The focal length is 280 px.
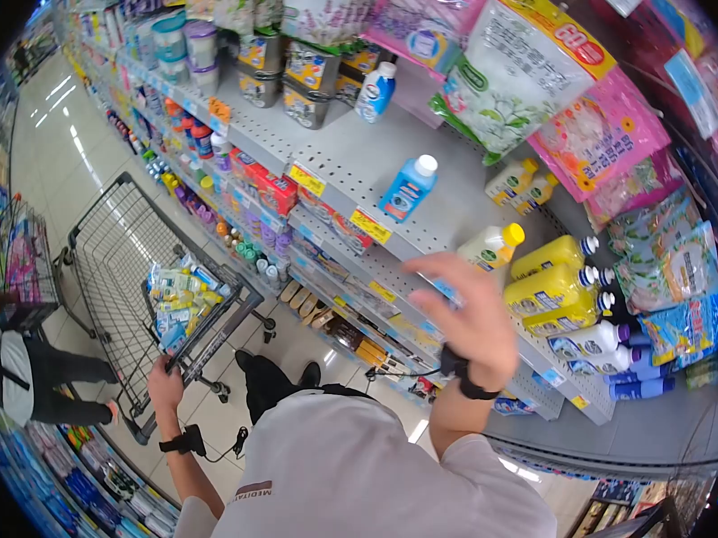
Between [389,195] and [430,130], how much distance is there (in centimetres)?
30.3

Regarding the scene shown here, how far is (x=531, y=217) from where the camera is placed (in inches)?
24.14

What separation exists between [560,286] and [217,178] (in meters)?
1.012

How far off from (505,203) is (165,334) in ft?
4.196

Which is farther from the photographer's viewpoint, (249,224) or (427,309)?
(249,224)

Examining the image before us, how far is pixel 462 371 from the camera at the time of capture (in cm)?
34.5

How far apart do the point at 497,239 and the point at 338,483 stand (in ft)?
1.332

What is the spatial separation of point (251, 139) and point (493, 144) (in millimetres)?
491

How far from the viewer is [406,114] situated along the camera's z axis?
60.0cm

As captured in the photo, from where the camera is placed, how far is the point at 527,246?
0.585m

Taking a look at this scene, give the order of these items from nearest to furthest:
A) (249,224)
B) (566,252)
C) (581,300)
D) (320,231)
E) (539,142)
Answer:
(539,142) → (581,300) → (566,252) → (320,231) → (249,224)

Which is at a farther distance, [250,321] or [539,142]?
[250,321]

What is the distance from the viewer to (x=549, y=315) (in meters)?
0.424

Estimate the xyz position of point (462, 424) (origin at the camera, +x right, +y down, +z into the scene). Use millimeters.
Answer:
(156, 237, 348)

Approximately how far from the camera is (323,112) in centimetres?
54.4

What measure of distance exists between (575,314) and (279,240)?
3.162ft

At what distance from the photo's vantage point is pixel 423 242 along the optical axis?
49.4cm

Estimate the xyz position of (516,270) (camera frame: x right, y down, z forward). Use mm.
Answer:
(332, 3, 513)

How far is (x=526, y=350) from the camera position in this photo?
508 mm

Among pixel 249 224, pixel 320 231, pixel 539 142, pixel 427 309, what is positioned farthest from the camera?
pixel 249 224

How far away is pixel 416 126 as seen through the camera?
0.603 metres

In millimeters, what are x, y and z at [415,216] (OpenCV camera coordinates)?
(108, -100, 509)

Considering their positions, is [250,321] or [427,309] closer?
[427,309]
